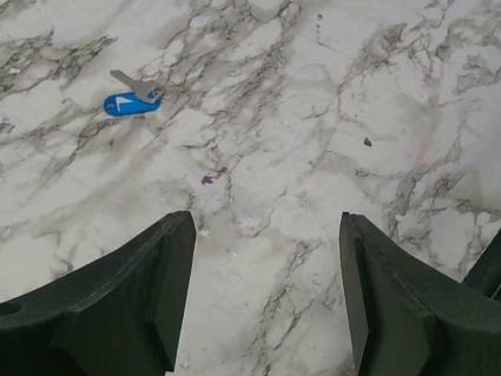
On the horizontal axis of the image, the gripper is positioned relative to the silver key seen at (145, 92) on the right.
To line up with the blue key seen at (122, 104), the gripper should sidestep left.
